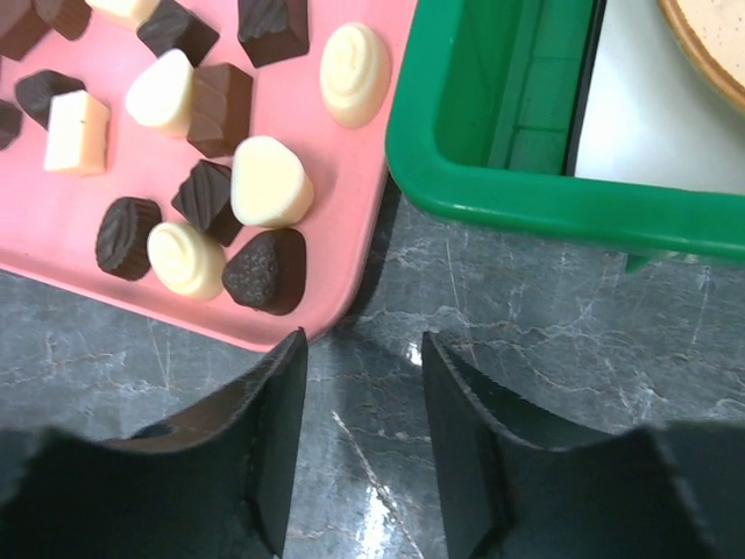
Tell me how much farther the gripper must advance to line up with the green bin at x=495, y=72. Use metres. about 0.07 m
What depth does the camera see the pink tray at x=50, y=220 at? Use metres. about 0.23 m
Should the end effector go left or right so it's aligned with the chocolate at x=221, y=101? left
